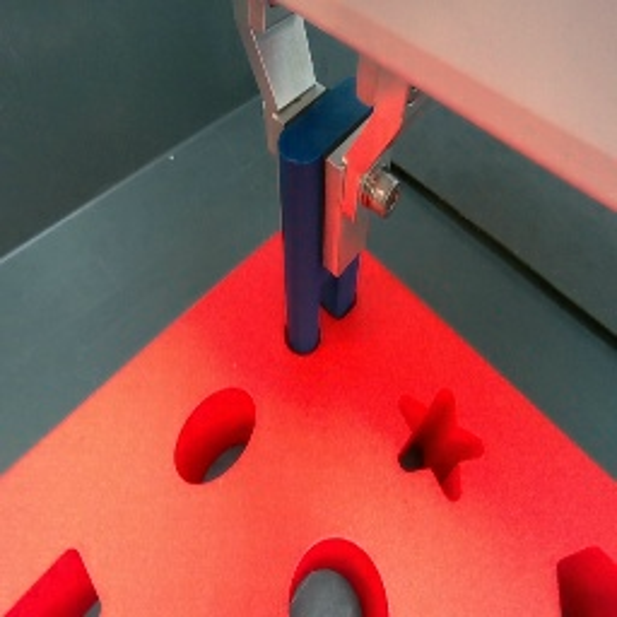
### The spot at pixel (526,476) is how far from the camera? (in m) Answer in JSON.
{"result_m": 0.155}

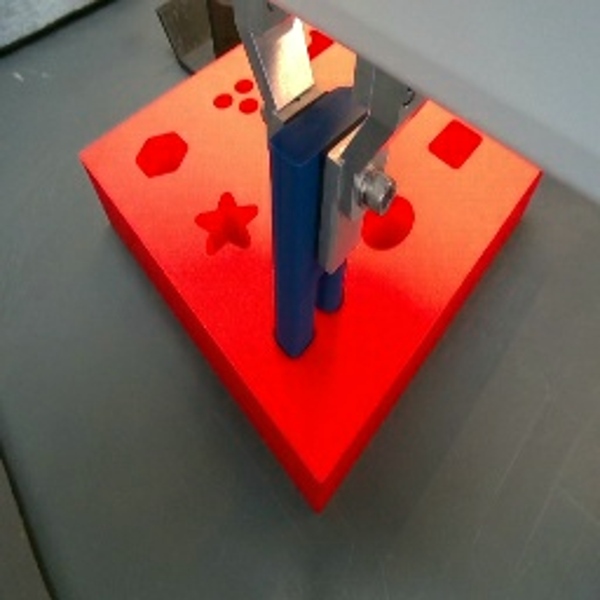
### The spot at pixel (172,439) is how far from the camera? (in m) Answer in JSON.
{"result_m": 0.214}

